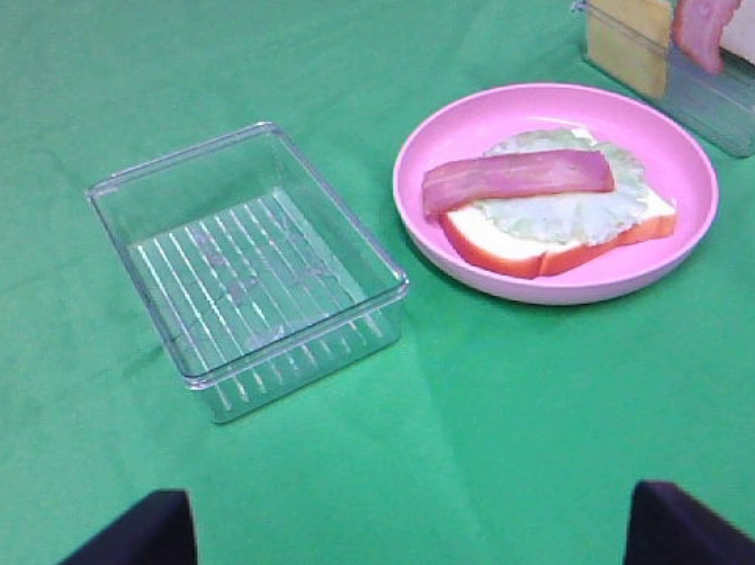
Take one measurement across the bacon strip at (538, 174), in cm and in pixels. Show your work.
Actual span ≈ 12.3 cm
Opposite edges: (423, 193), (607, 164)
Span in the image = √((607 - 423)² + (193 - 164)²) = 186 px
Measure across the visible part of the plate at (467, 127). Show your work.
Actual span ≈ 20.7 cm
Opposite edges: (393, 194), (718, 194)
Span in the image = 718 - 393 = 325 px
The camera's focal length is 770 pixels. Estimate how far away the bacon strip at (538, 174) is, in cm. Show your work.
Depth = focal length × actual span / span in the image = 770 × 12.3 / 186 = 50.9 cm
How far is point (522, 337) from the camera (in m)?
0.46
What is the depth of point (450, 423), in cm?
42.5
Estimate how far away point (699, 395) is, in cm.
43.1
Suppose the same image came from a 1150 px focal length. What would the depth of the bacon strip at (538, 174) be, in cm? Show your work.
Depth = focal length × actual span / span in the image = 1150 × 12.3 / 186 = 76.0 cm
